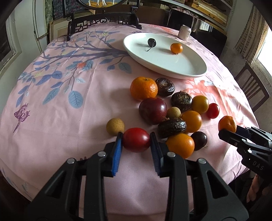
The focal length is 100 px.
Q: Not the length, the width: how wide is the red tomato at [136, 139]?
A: 2.9 cm
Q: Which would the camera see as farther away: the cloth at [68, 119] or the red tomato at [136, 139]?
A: the cloth
